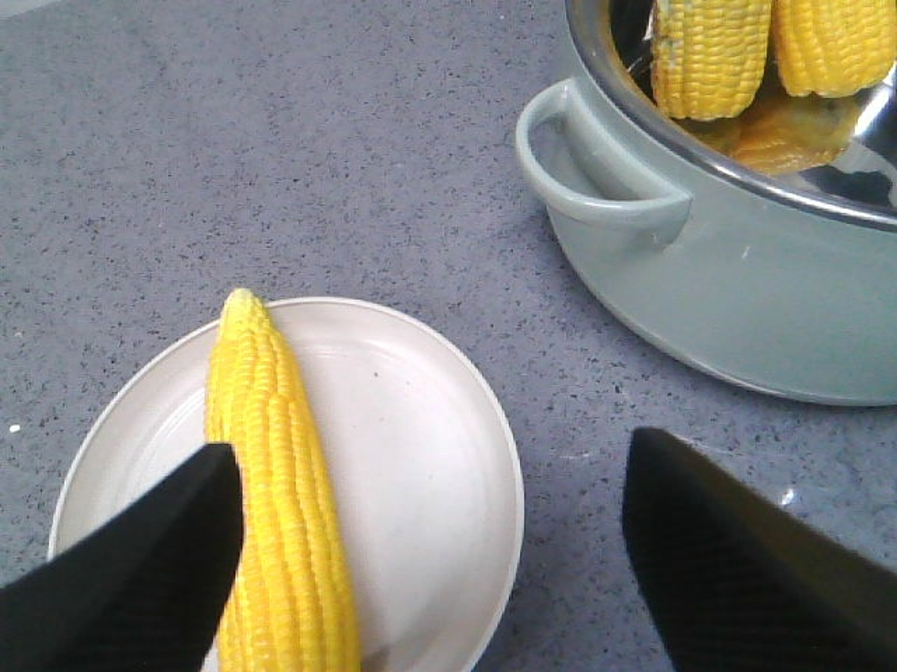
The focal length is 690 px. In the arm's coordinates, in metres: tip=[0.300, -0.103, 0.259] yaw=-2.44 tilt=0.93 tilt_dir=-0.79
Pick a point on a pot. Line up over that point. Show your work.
Pot: at (754, 276)
Spot straight below the gripper: (472, 612)
Error right in the picture ≈ 0.103 m
Error up in the picture ≈ 0.097 m
Picture right, in the arm's axes = (cos(yaw), sin(yaw)) = (cos(-2.44), sin(-2.44)) = (-0.764, -0.645)
Picture up, in the arm's axes = (-sin(yaw), cos(yaw)) = (0.645, -0.764)
Move = error right × picture right + error up × picture up = 0.103 × (-0.764, -0.645) + 0.097 × (0.645, -0.764) = (-0.016, -0.141) m
Goal = tip + move = (0.300, -0.103) + (-0.016, -0.141) = (0.284, -0.244) m
Distance to move = √((-0.016)² + (-0.141)²) = 0.142 m
Lined up already (within 0.02 m)? 0.142 ≥ 0.02, so no
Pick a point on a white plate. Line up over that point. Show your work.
White plate: at (415, 433)
Spot straight below the gripper: (472, 612)
Error right in the picture ≈ -0.024 m
Error up in the picture ≈ 0.077 m
Picture right, in the arm's axes = (cos(yaw), sin(yaw)) = (cos(-2.44), sin(-2.44)) = (-0.764, -0.645)
Picture up, in the arm's axes = (-sin(yaw), cos(yaw)) = (0.645, -0.764)
Move = error right × picture right + error up × picture up = -0.024 × (-0.764, -0.645) + 0.077 × (0.645, -0.764) = (0.068, -0.043) m
Goal = tip + move = (0.300, -0.103) + (0.068, -0.043) = (0.368, -0.146) m
Distance to move = √(0.068² + (-0.043)²) = 0.080 m
Lined up already (within 0.02 m)? 0.080 ≥ 0.02, so no
